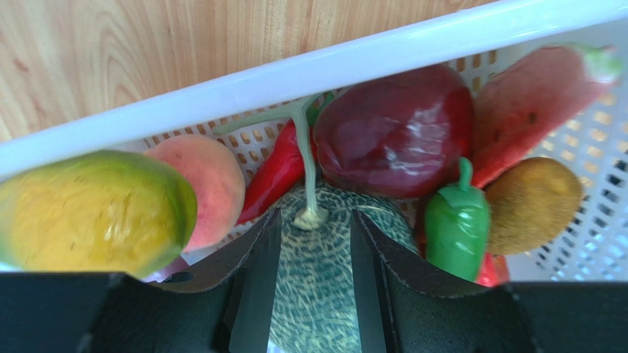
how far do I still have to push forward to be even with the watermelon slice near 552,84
2.9 centimetres
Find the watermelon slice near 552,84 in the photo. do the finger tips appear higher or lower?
lower
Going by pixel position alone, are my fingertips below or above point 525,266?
above
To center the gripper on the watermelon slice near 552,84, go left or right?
right
